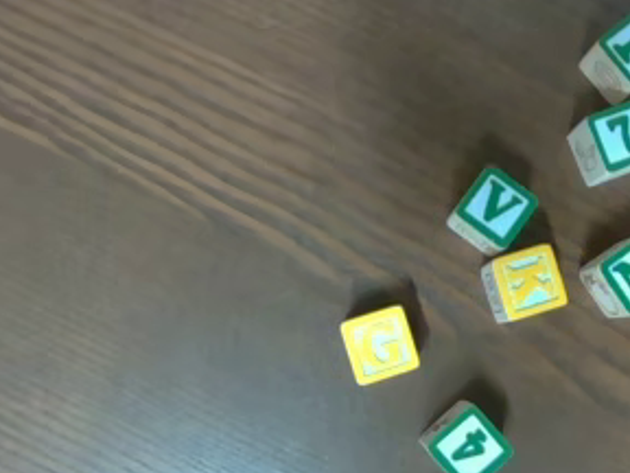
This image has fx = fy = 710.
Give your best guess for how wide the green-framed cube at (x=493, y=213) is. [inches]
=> 1.2
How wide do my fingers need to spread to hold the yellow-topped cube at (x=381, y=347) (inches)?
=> 1.2
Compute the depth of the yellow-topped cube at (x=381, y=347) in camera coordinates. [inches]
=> 12.8
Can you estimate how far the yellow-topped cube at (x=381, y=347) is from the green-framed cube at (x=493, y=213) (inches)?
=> 3.2
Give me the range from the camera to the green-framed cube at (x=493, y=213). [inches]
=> 13.2
